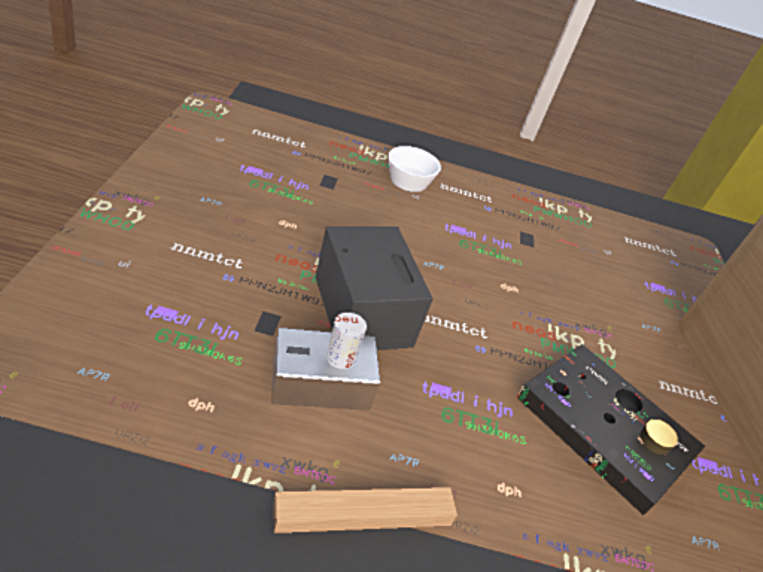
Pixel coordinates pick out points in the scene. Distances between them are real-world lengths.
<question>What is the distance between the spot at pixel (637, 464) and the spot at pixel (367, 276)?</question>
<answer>About 22.6 cm</answer>
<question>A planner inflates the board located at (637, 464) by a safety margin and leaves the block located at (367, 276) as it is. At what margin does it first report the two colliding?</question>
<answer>About 8.5 cm</answer>
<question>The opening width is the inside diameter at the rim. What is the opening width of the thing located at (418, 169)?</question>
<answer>About 5.2 cm</answer>
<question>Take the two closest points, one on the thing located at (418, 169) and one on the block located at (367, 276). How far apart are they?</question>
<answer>About 13.3 cm</answer>
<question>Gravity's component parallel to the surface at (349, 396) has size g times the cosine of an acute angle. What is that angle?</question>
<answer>About 0 degrees</answer>
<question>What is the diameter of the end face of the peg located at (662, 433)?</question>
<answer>About 2.2 cm</answer>
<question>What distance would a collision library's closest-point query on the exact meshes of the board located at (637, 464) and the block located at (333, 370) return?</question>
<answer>About 11.4 cm</answer>
